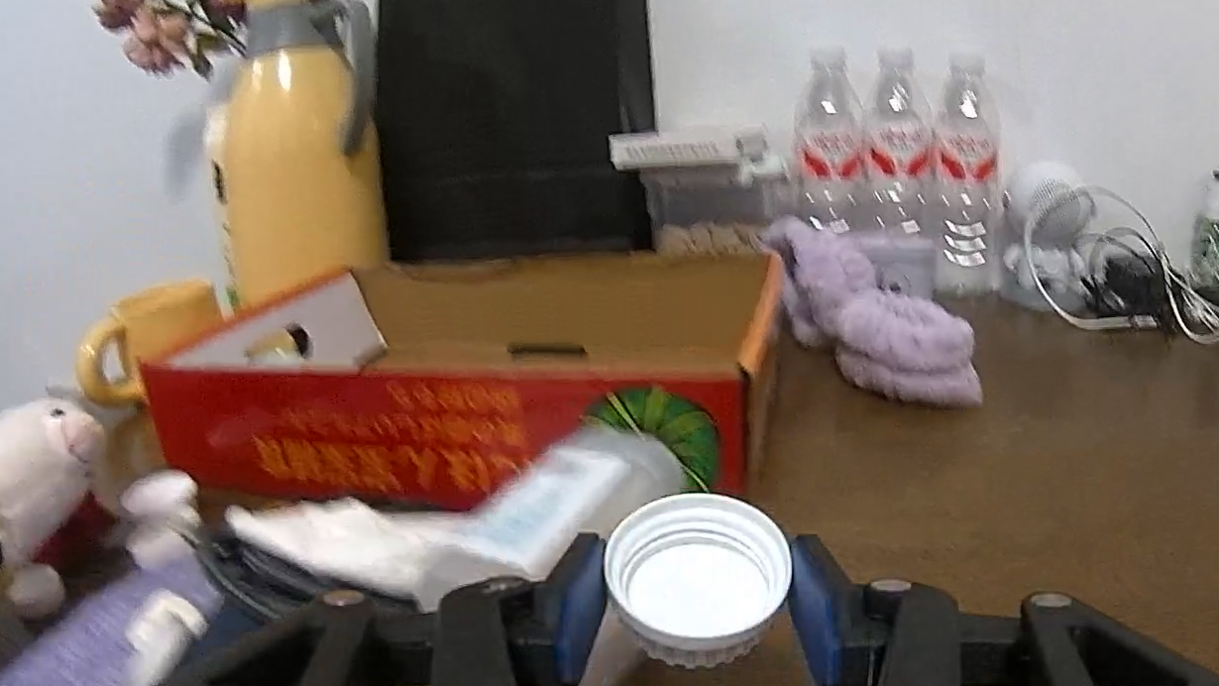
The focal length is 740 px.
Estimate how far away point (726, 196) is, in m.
0.57
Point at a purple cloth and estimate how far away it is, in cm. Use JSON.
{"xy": [103, 644], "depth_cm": 17.6}
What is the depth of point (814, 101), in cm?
63.0
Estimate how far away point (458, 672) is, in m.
0.07
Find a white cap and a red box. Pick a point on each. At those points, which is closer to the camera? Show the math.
White cap: at (698, 580), depth ≈ 12.6 cm
Red box: at (460, 426), depth ≈ 28.5 cm
Compare the depths: 12.6 < 28.5
Answer: white cap
